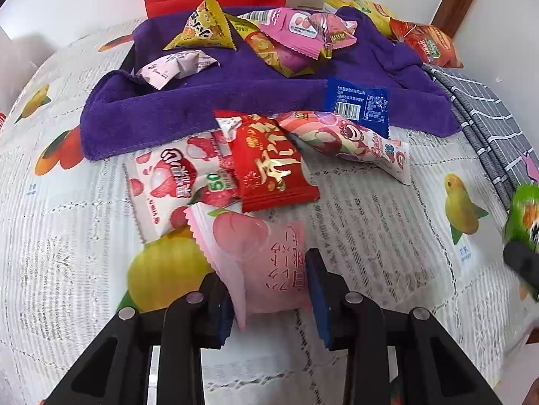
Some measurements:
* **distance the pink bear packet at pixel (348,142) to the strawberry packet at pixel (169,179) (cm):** 11.8
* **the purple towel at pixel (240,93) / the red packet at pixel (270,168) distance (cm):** 6.0
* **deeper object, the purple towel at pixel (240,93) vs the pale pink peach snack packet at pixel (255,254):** purple towel
